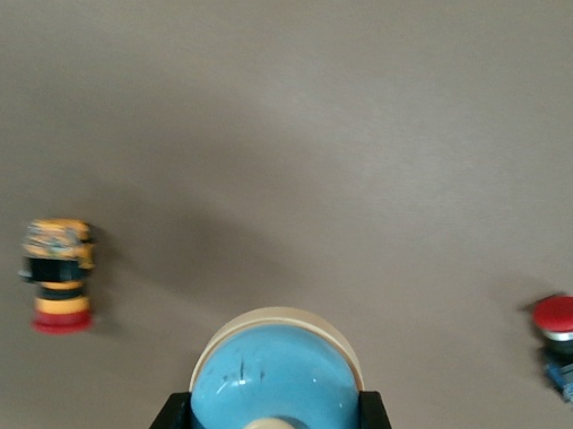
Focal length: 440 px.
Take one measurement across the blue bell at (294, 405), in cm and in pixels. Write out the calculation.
Actual size ≈ 5.5 cm
Endpoints: (190, 405), (358, 405)
Size in the image = 358 − 190 = 168 px
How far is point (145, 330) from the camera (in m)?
0.331
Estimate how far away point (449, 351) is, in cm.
33.6
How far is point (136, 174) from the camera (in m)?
0.302
